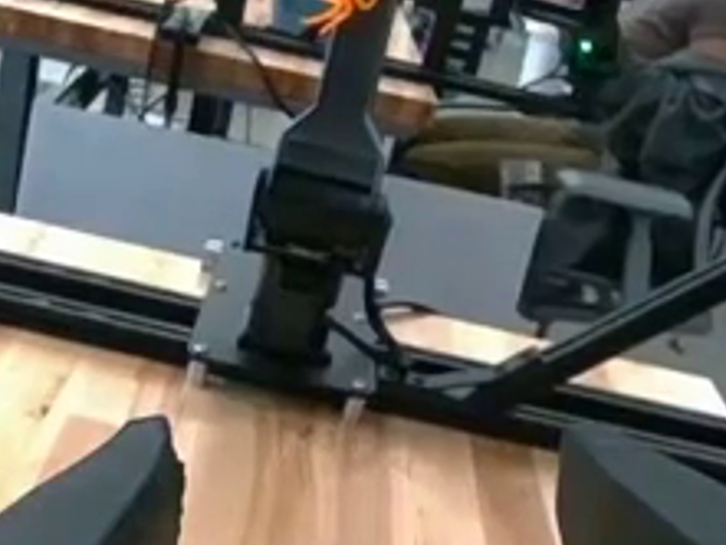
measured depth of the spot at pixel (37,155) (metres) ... 1.66
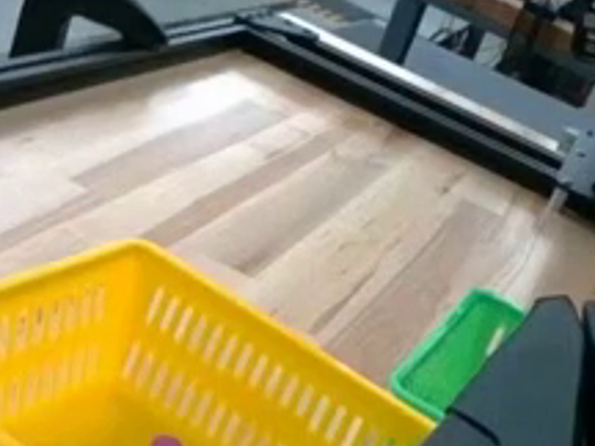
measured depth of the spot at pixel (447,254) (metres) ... 0.57
